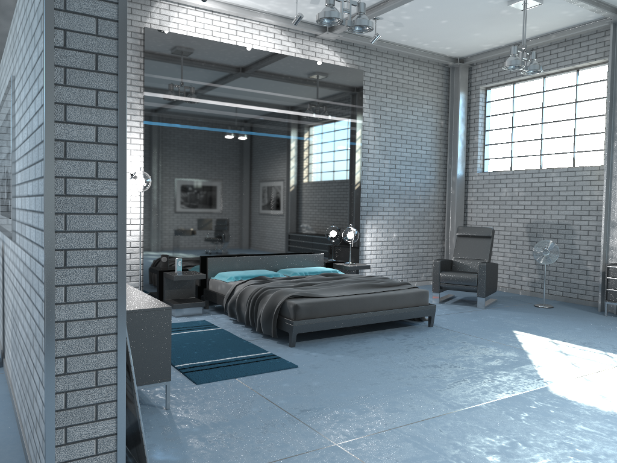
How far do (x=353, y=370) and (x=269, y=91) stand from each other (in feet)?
14.6

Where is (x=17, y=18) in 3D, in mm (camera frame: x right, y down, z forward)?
(-1690, -1235, 3099)

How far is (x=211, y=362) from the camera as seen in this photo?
453 cm

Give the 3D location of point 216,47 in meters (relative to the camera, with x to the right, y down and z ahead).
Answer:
(-1.21, -2.42, 7.02)

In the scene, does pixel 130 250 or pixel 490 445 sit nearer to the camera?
pixel 490 445

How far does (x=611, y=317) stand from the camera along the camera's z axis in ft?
22.6

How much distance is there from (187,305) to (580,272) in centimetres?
561

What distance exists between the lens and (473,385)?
4.11 m

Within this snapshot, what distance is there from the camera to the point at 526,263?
8.56 metres

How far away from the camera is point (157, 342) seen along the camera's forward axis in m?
3.44

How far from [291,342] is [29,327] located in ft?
9.16

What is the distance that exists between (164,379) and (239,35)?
5.33m

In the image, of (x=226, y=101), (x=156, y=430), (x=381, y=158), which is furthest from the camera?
(x=381, y=158)

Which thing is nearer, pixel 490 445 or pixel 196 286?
pixel 490 445

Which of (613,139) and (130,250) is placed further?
(613,139)

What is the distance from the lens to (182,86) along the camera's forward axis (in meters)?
6.80

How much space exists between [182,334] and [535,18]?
6245mm

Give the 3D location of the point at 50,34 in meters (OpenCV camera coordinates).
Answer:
(-0.99, -0.76, 2.06)

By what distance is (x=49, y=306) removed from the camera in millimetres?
2103

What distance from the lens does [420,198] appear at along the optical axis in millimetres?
9348

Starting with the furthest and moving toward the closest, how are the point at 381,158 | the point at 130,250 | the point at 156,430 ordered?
the point at 381,158 > the point at 130,250 > the point at 156,430

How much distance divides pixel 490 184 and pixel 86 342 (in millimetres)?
8127

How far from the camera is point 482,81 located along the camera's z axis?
30.3 feet
